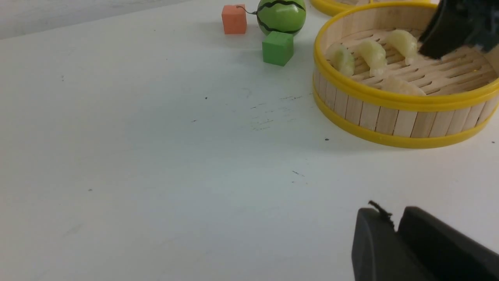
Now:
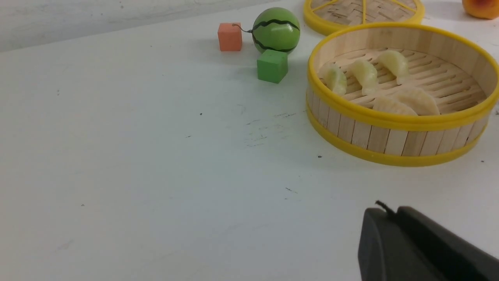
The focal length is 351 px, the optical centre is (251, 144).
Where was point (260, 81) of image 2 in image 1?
[265, 64]
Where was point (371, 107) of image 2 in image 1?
[379, 88]
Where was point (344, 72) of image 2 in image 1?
[352, 52]
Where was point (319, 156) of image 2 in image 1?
[327, 139]
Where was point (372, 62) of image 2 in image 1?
[380, 43]
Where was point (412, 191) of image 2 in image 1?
[421, 173]
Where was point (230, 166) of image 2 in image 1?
[237, 150]
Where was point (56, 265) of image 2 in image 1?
[65, 249]
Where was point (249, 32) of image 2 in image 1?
[254, 13]
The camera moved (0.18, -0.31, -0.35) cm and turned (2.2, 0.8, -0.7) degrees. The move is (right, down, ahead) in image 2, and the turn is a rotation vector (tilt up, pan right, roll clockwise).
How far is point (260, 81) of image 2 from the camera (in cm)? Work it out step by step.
Match in image 1: (265, 64)
Lens distortion: small
Corrected for the turn = (265, 64) rotated by (-2.2, -0.8, 0.7) degrees = (261, 78)
Shift in y = 78 - 81 = -3 px, too small to triangulate
Depth by eye ~ 53.7 cm
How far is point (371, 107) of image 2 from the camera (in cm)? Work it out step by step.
Match in image 1: (379, 88)
Lens distortion: small
Corrected for the turn = (379, 88) rotated by (-2.2, -0.8, 0.7) degrees = (373, 104)
Shift in y = 104 - 107 = -3 px, too small to triangulate
Depth by eye ~ 42.3 cm
